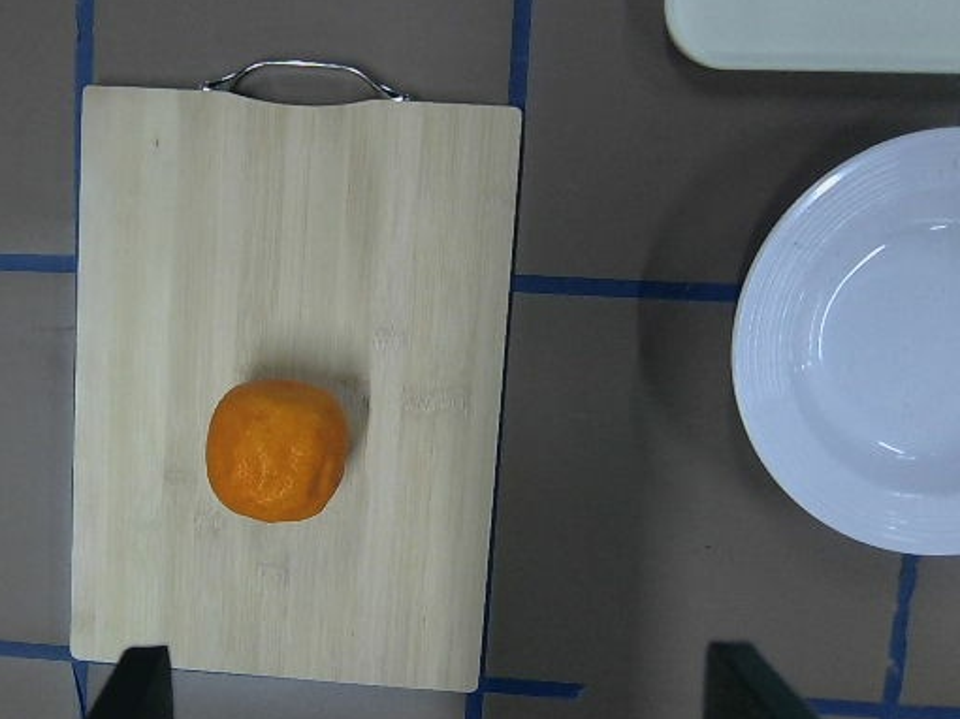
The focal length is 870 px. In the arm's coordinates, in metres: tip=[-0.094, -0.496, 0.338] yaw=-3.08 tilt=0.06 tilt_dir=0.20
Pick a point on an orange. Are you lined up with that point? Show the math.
Orange: at (277, 448)
Going straight down, the gripper lands at: (422, 387)
Offset right in the image ≈ -0.072 m
Offset up in the image ≈ -0.022 m
Image right, in the arm's axes = (cos(yaw), sin(yaw)) = (cos(-3.08), sin(-3.08)) = (-0.998, -0.062)
Image up, in the arm's axes = (-sin(yaw), cos(yaw)) = (0.062, -0.998)
Move = offset right * image right + offset up * image up = -0.072 * (-0.998, -0.062) + (-0.022) * (0.062, -0.998) = (0.070, 0.026) m
Goal = tip + move = (-0.094, -0.496) + (0.070, 0.026) = (-0.024, -0.470) m
Distance to move = sqrt(0.070^2 + 0.026^2) = 0.075 m
Lined up (within 0.02 m)? 0.075 >= 0.02, so no
